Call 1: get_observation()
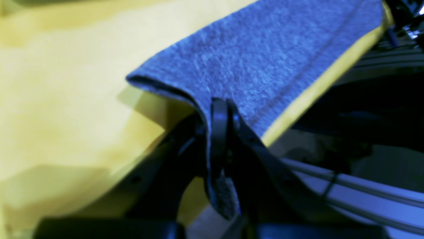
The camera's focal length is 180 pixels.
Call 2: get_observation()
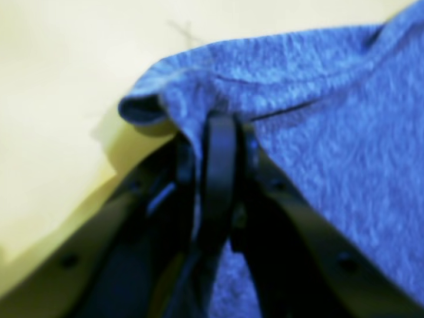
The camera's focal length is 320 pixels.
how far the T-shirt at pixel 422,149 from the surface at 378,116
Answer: 35 mm
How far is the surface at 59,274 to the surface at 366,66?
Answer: 161 mm
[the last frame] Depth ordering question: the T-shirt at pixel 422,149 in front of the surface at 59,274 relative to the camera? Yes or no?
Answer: no
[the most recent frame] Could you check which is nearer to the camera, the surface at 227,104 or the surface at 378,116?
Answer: the surface at 227,104
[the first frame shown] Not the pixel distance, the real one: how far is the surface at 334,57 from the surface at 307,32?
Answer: 45 mm
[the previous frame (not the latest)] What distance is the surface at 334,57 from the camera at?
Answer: 190 mm
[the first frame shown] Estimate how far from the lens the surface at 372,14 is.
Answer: 220 mm
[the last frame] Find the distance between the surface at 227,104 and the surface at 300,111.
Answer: 40 mm
